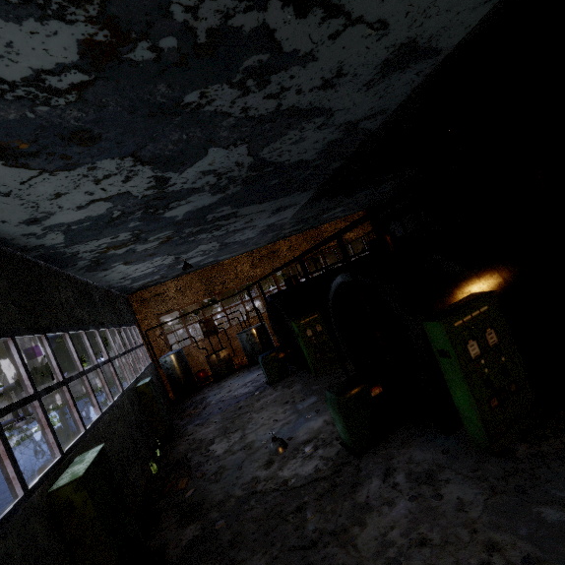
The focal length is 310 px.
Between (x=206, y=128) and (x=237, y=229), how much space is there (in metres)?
8.43

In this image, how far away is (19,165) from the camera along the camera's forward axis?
4.47 metres

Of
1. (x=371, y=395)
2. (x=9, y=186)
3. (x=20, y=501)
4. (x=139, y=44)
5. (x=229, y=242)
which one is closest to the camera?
(x=139, y=44)

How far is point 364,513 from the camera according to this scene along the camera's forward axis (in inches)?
202

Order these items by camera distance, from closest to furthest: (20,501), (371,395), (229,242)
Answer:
1. (20,501)
2. (371,395)
3. (229,242)

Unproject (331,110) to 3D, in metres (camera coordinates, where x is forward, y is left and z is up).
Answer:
(6.44, -1.00, 3.51)

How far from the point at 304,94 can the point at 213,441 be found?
10.4 m

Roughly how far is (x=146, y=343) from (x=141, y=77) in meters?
17.5

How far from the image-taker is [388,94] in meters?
6.75

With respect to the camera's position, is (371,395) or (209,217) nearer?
(371,395)

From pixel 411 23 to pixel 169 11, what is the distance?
144 inches

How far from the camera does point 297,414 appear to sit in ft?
32.5

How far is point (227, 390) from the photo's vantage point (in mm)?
16288

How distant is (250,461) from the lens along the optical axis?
27.3 feet

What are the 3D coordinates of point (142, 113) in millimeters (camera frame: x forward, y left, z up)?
(4397, 1921, 2317)

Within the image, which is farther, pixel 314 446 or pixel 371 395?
pixel 314 446

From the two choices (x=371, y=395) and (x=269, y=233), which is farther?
(x=269, y=233)

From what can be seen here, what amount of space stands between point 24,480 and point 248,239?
13.7 meters

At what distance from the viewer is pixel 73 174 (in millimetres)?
5157

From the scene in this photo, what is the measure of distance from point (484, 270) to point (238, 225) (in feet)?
30.1

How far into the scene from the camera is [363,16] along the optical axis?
420 cm

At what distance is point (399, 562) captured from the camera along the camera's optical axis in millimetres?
4090

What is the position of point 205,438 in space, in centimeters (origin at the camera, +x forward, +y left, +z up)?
(1117, 272, -551)
